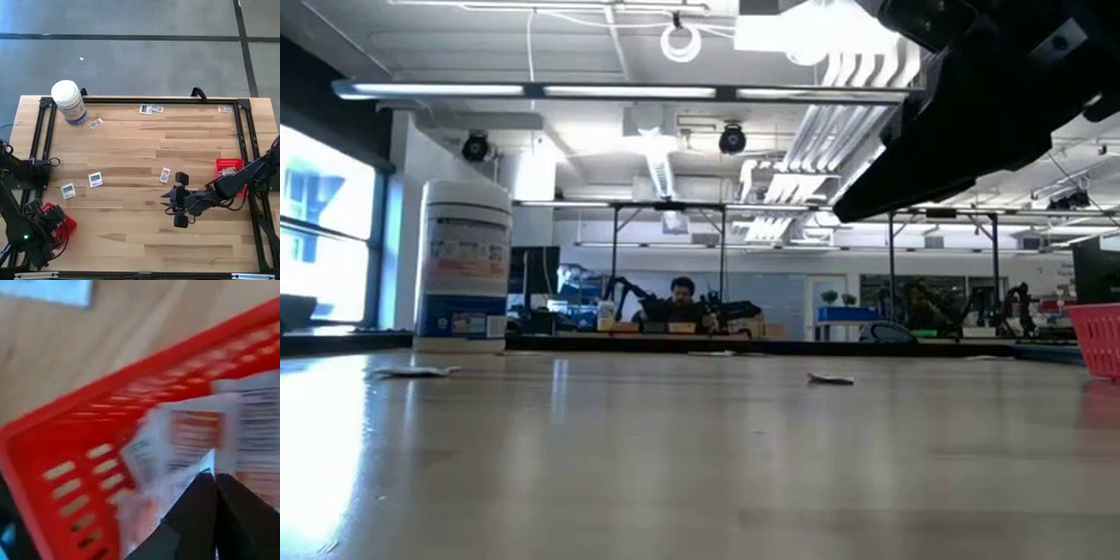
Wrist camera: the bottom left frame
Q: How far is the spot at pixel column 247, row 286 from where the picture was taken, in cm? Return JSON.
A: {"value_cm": 14.5}
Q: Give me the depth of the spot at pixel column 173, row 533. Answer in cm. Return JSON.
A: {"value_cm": 6.8}
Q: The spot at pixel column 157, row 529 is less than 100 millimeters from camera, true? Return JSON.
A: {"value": true}
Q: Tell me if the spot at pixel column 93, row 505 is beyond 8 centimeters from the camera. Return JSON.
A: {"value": true}
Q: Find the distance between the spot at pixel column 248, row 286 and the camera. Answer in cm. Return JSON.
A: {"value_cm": 14.4}
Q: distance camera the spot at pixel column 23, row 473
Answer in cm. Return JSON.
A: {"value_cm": 13.1}
